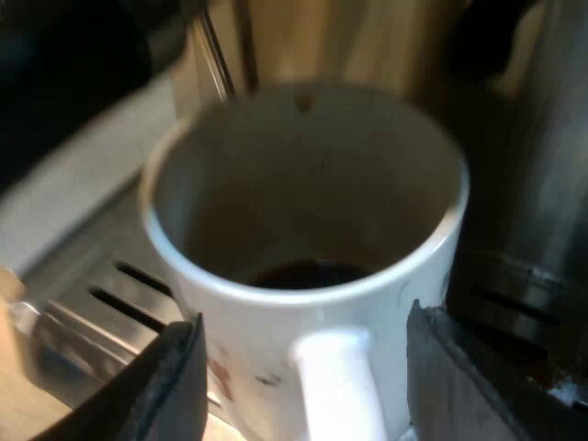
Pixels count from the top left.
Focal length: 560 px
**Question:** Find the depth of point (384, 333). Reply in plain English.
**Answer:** The distance from the camera to point (384, 333) is 5.5 in.

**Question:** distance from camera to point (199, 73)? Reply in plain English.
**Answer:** Point (199, 73) is at a depth of 10.8 in.

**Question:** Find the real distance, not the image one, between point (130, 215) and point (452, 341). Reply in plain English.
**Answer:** The segment joining point (130, 215) and point (452, 341) has a length of 8.2 in.

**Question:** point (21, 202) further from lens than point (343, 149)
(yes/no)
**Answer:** Yes

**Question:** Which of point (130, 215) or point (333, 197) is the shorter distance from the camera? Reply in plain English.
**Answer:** Comparing how far point (130, 215) and point (333, 197) are from the camera, the nearer is point (333, 197).

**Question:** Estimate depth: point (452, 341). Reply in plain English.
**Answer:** Point (452, 341) sits 4.2 in from the camera.

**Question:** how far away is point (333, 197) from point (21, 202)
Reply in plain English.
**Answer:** Measured in 3D, the distance from point (21, 202) to point (333, 197) is 7.1 in.

